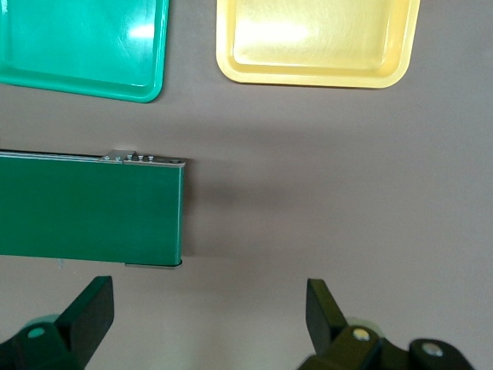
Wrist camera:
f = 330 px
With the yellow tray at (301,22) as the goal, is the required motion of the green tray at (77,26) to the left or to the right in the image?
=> Right.
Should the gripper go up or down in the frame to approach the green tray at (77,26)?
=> Up.
